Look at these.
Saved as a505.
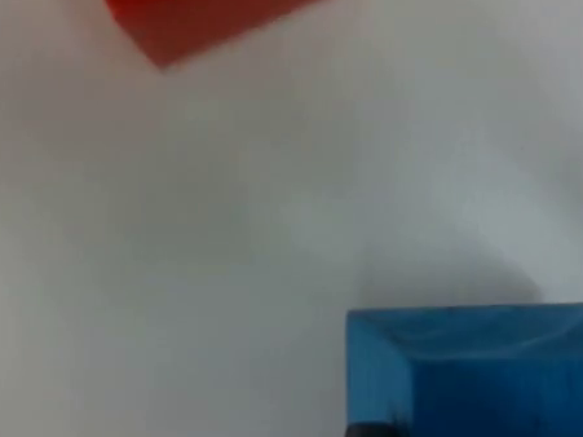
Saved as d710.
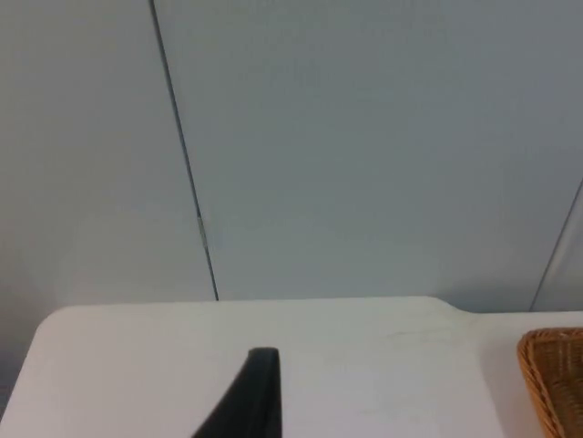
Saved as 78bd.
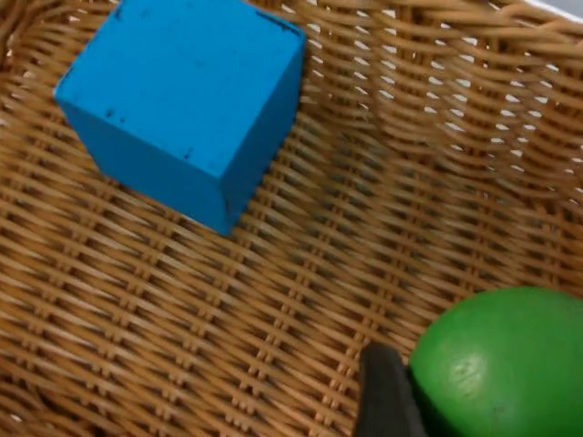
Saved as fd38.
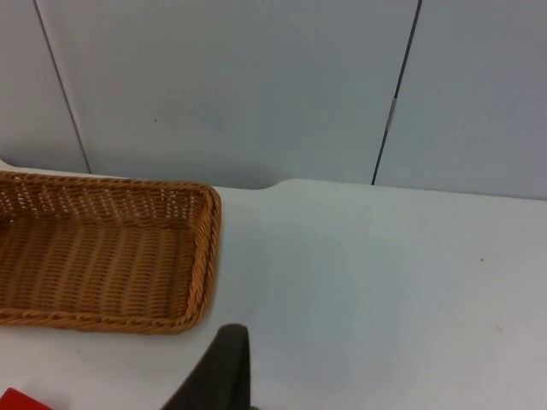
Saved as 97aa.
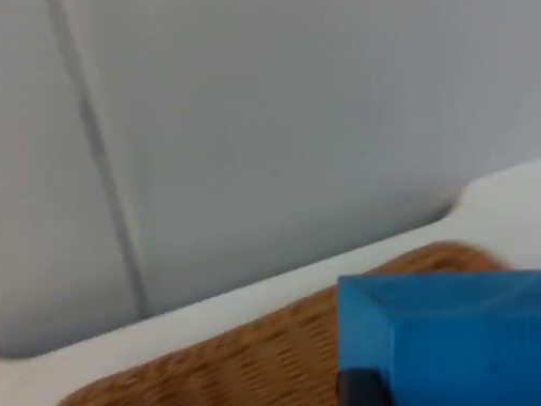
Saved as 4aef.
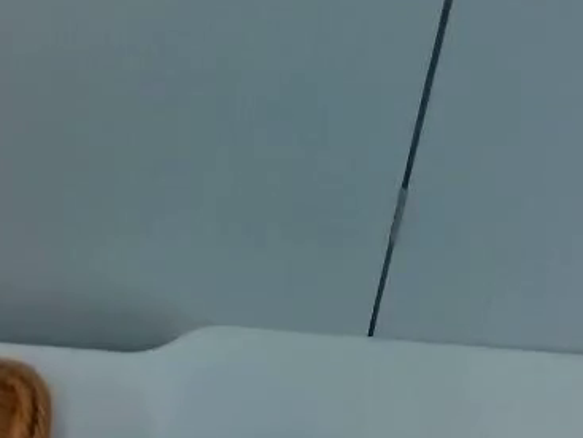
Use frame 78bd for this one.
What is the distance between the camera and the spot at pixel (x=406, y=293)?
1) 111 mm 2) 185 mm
2
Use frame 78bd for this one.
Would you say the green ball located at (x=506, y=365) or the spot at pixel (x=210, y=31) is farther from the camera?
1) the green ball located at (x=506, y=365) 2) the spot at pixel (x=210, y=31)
2
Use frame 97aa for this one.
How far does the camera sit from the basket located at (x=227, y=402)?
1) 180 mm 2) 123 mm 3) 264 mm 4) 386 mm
4
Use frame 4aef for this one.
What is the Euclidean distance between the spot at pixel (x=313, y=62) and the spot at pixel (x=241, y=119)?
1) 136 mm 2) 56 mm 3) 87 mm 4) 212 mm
2
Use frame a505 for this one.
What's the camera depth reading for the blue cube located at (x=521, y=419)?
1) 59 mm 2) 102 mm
2
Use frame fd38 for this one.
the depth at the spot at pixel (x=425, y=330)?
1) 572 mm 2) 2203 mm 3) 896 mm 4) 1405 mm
1
